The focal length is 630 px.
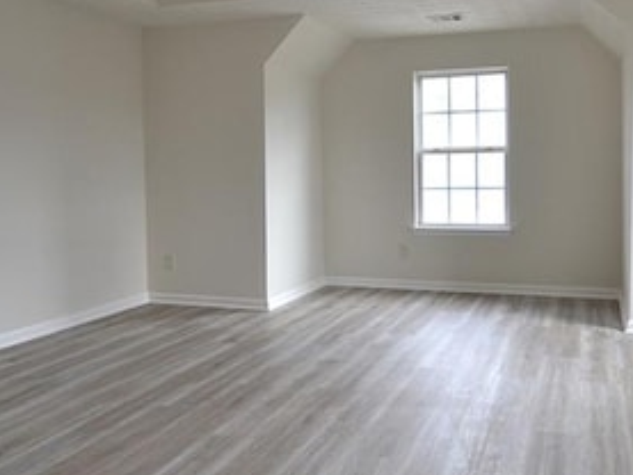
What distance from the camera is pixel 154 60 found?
561 centimetres

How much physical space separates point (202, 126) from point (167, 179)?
587 mm

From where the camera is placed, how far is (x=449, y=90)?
6.09m

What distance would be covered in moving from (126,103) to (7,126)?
1237mm

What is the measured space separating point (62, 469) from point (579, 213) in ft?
15.4

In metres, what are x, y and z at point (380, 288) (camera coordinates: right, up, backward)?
(0.66, -0.50, -6.37)

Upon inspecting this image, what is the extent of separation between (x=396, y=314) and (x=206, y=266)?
172cm

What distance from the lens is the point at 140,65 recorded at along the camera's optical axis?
564cm

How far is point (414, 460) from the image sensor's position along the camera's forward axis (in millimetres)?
2634

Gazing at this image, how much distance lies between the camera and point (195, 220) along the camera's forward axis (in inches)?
223

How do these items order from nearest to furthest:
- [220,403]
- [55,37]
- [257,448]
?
1. [257,448]
2. [220,403]
3. [55,37]

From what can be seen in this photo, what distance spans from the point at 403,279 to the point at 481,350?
225 centimetres

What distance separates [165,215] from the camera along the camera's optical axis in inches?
227

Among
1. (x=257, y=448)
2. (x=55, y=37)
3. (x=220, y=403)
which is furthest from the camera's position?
(x=55, y=37)

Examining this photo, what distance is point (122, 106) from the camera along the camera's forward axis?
5.47 meters

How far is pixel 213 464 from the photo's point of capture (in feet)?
8.77

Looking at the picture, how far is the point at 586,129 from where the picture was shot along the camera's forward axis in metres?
5.54

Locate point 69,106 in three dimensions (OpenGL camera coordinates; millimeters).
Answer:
(-1879, 1028, -4940)

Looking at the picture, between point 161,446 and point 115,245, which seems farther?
point 115,245

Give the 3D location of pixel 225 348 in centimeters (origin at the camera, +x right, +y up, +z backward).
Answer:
(-60, -73, -437)

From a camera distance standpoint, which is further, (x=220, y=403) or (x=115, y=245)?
(x=115, y=245)

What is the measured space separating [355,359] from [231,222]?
1.98 metres

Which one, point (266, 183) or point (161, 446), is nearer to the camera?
point (161, 446)
